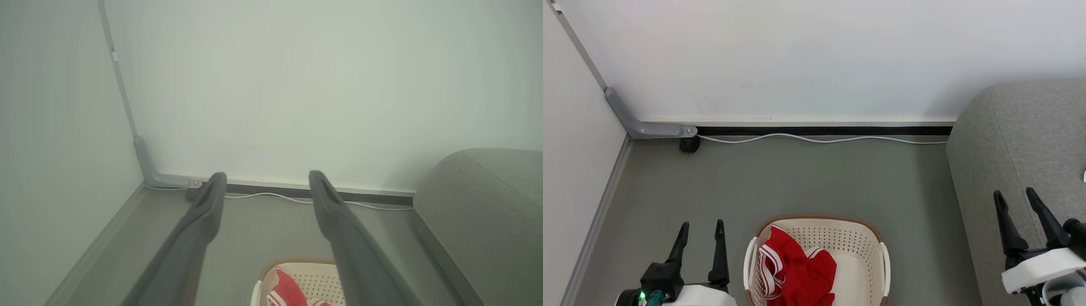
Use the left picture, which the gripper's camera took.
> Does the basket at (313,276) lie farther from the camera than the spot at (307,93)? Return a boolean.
False
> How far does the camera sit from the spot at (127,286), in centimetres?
51 centimetres, roughly.
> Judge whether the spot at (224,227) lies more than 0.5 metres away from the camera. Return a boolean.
True
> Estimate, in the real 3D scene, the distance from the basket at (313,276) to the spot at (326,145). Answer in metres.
They're about 0.43 metres apart.
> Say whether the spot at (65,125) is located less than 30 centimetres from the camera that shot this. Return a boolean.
False
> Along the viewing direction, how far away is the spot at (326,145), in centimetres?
74 centimetres or so.
